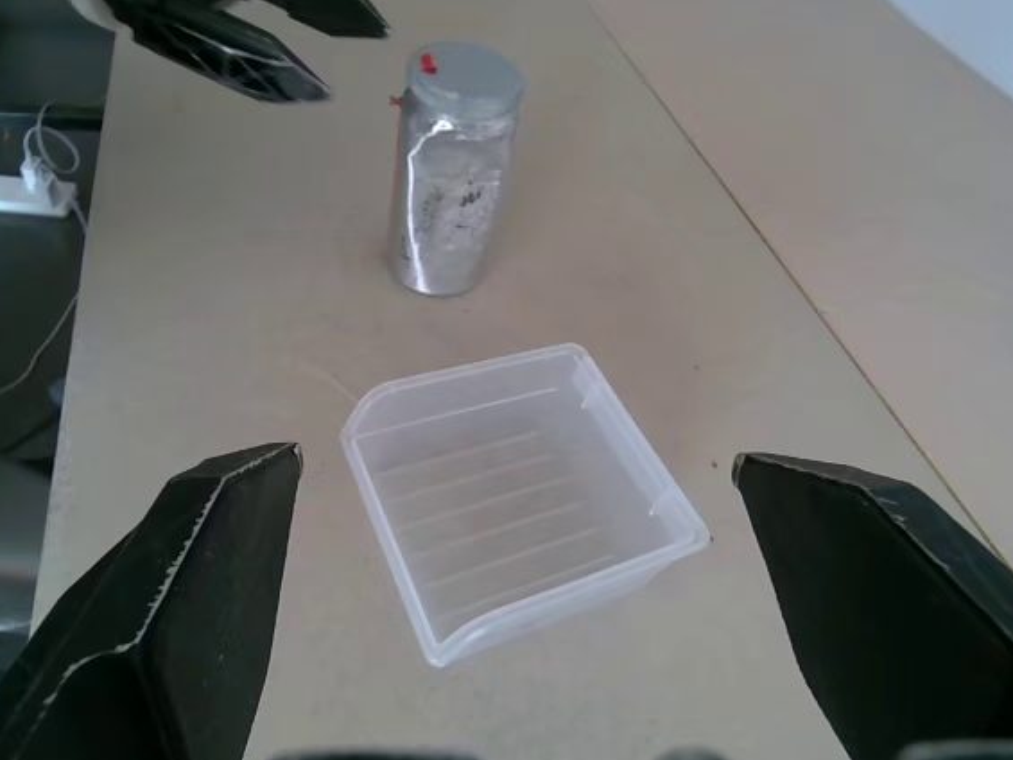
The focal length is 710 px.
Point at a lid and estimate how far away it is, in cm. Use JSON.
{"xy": [467, 81], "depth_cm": 29.3}
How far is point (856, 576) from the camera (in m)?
0.08
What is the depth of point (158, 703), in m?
0.06
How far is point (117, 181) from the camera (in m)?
0.38
